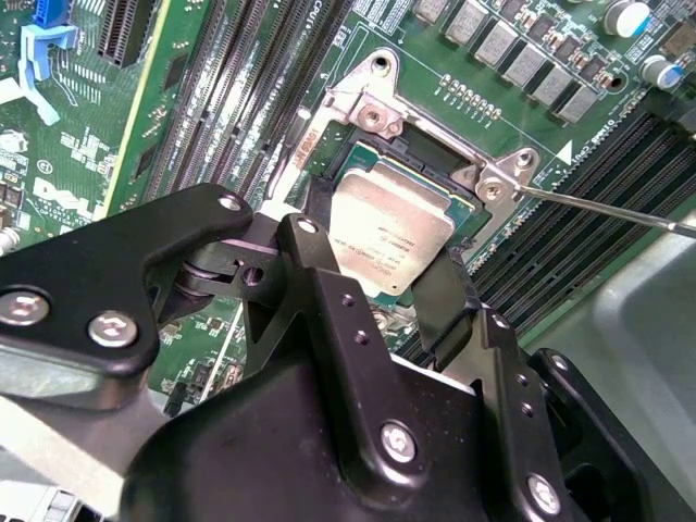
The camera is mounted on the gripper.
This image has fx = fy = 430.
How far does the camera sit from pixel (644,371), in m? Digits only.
0.14
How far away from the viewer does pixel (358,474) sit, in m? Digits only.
0.06
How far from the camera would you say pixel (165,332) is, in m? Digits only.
0.19
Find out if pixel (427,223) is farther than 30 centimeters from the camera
No
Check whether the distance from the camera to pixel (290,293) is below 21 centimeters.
Yes
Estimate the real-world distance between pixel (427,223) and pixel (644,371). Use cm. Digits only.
9
